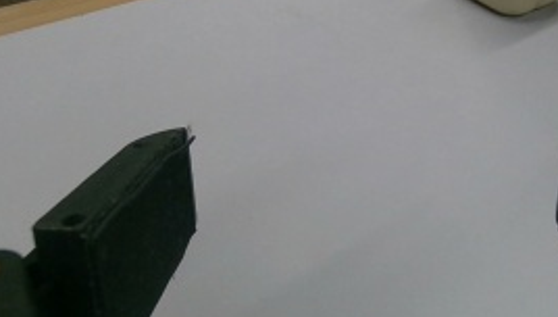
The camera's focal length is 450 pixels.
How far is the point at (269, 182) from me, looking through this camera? 254 millimeters
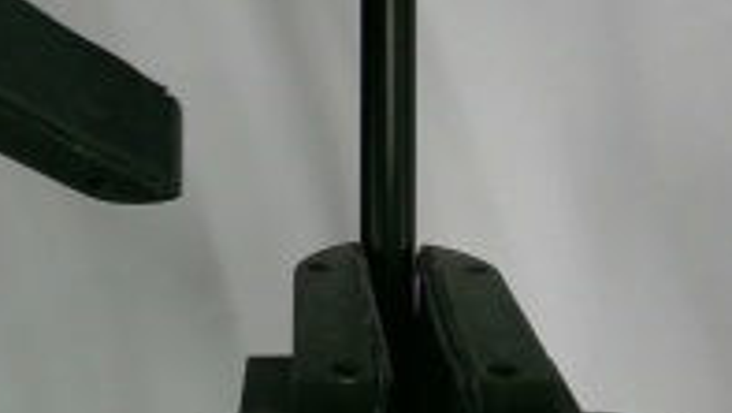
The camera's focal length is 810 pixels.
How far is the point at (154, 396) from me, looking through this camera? 189 millimeters
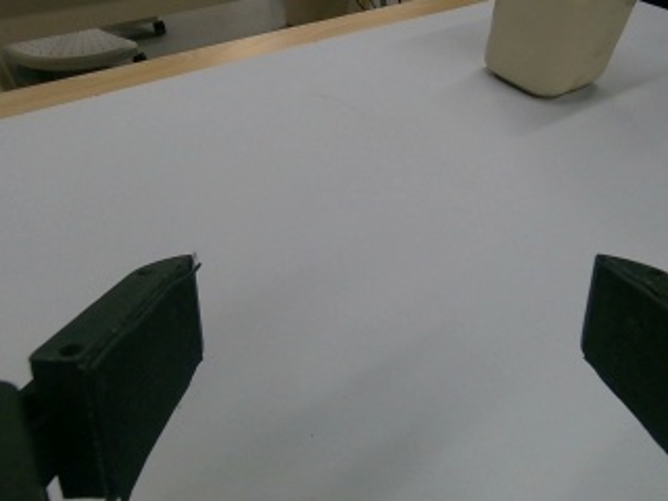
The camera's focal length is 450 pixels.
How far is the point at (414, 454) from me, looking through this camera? 170 millimeters
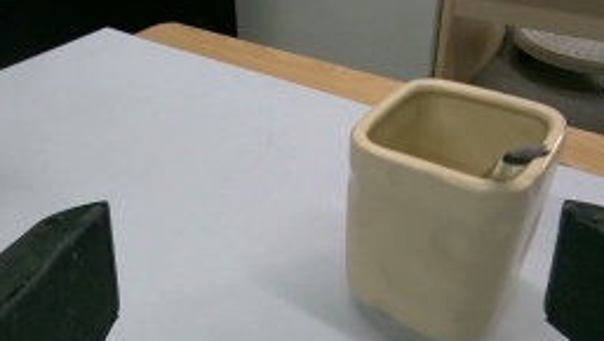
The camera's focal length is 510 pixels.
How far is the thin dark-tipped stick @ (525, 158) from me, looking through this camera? 181 millimeters
